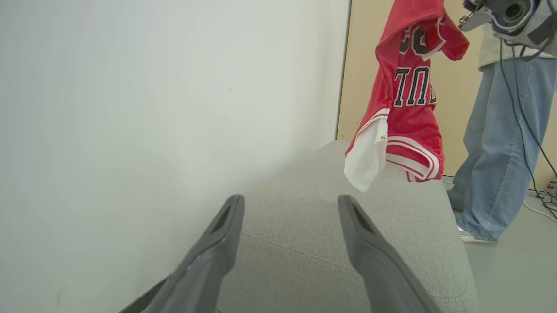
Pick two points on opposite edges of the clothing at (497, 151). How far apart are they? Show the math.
Real span ≈ 67.5 cm
Endpoints: (472, 233), (526, 62)
Span in the image = √((526 - 472)² + (233 - 62)²) = 179 px
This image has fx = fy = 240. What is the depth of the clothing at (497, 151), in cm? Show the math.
Distance from the camera = focal length × real span / span in the image = 240 × 67.5 / 179 = 90.5 cm
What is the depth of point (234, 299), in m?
0.526
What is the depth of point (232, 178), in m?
0.966
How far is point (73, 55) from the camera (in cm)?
43.9
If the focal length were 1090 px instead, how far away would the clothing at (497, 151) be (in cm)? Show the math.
Distance from the camera = focal length × real span / span in the image = 1090 × 67.5 / 179 = 411.0 cm
